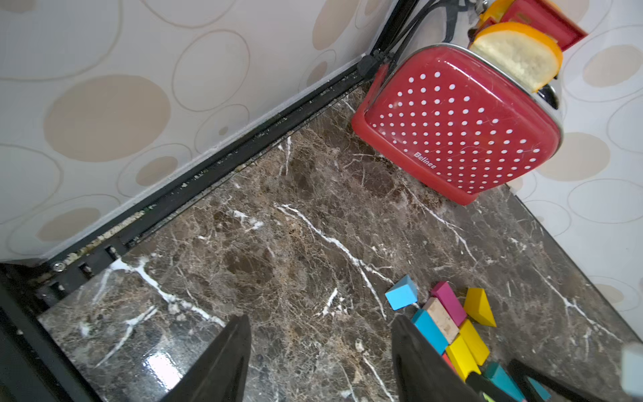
camera-to-pink block at [440, 292] distance (cm): 37.2
camera-to-small blue block at [403, 293] distance (cm): 34.5
the small blue block at [403, 293] physical width (cm): 4.7
